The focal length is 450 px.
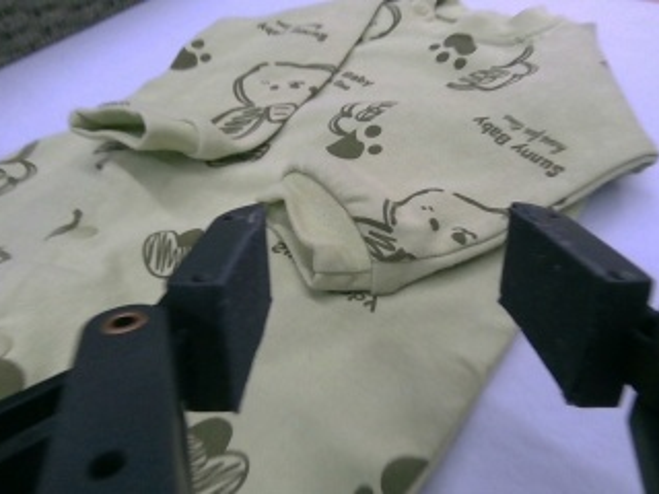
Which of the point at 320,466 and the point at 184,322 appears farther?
the point at 320,466

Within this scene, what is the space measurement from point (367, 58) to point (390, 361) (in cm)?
19.3

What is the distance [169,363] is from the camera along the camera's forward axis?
0.209 ft

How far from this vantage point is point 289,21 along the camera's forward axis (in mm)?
294

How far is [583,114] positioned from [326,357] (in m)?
0.148

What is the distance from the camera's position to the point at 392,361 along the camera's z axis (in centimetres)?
14.1

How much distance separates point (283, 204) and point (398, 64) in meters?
0.127

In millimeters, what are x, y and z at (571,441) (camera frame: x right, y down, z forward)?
(68, 55, 121)

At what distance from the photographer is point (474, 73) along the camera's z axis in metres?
0.230

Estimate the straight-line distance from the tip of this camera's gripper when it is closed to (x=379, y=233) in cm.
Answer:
4.9

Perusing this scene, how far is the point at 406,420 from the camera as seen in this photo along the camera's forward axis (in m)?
0.129

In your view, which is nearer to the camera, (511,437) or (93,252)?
(511,437)

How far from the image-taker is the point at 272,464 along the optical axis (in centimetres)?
12.7

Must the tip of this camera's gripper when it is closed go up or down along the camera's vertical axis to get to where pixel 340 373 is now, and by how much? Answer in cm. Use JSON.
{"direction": "down", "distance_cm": 3.3}

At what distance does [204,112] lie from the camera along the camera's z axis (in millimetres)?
239

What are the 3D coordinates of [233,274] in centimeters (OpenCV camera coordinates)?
(-1.7, 0.5, 8.0)

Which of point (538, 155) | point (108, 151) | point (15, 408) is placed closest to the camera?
point (15, 408)

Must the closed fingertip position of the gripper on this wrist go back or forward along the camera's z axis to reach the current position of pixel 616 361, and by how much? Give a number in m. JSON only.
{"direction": "back", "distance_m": 0.039}

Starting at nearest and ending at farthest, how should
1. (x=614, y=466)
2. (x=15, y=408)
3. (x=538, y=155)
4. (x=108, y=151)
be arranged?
(x=15, y=408) → (x=614, y=466) → (x=538, y=155) → (x=108, y=151)

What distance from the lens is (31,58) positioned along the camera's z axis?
32.9cm

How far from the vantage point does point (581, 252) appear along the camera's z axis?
0.248ft

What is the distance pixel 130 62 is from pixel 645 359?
0.335 metres

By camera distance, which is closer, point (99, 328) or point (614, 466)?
point (99, 328)

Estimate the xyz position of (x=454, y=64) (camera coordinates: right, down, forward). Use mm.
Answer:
(69, -101, 244)

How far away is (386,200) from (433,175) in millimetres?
32

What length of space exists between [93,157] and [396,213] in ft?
0.530

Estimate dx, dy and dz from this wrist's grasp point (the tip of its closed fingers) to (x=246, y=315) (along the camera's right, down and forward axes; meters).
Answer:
(-0.031, 0.007, -0.025)
